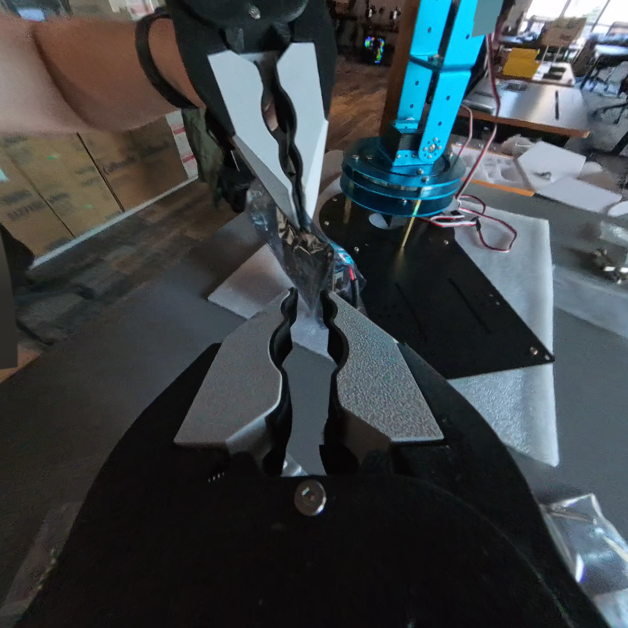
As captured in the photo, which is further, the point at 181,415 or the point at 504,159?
the point at 504,159

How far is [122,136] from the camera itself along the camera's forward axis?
197.4cm

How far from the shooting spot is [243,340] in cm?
9.6

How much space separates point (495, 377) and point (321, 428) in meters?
0.135

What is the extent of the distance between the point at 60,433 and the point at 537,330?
1.183 feet

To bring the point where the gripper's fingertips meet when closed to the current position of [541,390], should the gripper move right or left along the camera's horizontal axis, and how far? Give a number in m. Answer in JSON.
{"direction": "right", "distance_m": 0.167}

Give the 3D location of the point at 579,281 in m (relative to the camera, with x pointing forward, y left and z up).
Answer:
(0.267, -0.269, 0.033)

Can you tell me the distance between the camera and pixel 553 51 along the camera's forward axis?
290.7cm

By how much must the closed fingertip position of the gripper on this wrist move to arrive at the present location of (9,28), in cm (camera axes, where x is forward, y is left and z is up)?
(9.2, 28.2, 25.2)

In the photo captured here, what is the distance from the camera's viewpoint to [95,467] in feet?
0.515

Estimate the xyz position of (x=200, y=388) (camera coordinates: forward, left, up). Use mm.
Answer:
(78, 33, -22)

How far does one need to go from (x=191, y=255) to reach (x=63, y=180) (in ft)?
7.593

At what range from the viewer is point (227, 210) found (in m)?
2.291

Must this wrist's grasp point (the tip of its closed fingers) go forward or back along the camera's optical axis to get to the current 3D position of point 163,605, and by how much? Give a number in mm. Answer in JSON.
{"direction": "back", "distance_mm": 115}

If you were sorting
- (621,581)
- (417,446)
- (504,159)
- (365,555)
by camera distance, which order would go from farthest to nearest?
1. (504,159)
2. (621,581)
3. (417,446)
4. (365,555)

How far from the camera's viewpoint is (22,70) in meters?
0.255

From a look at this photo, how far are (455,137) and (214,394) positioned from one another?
1962 mm

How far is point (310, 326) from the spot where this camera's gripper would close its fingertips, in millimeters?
75

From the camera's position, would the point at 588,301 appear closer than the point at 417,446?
No

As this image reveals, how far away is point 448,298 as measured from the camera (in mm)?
239

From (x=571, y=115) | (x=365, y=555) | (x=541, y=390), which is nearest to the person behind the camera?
(x=365, y=555)

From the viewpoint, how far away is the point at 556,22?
8.955 feet

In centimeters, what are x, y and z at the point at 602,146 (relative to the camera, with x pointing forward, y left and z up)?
(338.6, -371.4, 215.9)

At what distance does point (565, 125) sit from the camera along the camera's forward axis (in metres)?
1.587

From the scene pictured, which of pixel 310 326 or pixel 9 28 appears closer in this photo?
pixel 310 326

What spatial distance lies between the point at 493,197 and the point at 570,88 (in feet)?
10.391

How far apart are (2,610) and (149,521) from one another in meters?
0.167
